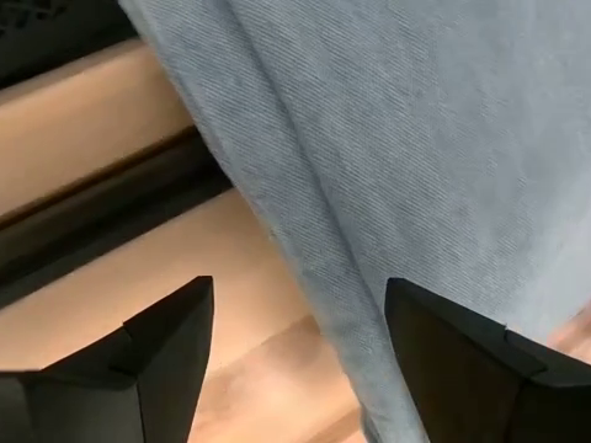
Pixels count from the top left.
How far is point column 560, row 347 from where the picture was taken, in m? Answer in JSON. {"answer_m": 0.398}
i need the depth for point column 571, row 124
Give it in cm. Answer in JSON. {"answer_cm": 13.0}
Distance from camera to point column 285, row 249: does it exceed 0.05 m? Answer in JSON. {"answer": true}
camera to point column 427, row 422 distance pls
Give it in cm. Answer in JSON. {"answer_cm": 8.6}
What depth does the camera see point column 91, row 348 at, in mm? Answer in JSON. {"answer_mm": 63}
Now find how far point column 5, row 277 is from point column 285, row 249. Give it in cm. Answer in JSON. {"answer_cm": 8.2}
